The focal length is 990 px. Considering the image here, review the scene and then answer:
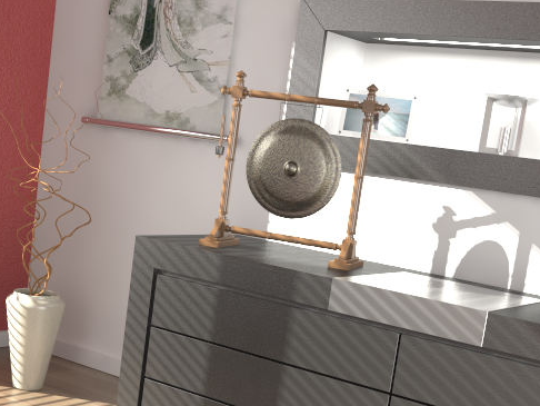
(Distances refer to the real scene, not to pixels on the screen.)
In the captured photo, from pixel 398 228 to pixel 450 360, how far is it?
29.7 inches

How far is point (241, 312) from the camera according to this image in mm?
2583

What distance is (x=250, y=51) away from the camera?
327cm

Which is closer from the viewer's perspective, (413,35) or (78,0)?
(413,35)

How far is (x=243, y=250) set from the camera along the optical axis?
9.08ft

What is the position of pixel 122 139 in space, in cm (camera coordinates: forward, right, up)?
(356, -53, 23)

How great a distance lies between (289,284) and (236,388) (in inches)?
12.9

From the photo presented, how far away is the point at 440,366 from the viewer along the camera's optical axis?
89.6 inches

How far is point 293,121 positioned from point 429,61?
649mm

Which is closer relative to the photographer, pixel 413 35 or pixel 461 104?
pixel 413 35

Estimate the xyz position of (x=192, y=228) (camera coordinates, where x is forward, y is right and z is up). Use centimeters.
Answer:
(338, -27, -9)

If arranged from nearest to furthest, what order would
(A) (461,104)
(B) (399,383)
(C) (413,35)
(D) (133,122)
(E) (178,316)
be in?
(B) (399,383) < (E) (178,316) < (C) (413,35) < (A) (461,104) < (D) (133,122)

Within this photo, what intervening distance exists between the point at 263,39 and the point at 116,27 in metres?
0.63

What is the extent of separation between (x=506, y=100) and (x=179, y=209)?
45.7 inches

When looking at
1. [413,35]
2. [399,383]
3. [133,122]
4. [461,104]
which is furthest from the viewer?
[133,122]

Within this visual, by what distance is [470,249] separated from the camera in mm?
2837

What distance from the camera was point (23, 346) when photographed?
315cm

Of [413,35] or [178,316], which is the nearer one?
[178,316]

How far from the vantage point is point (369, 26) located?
3.01 meters

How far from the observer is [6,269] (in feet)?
12.2

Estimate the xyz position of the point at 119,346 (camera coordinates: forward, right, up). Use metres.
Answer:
(3.56, -0.55, -0.52)

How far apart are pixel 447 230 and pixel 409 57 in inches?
25.6

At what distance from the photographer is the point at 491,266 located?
2802 millimetres
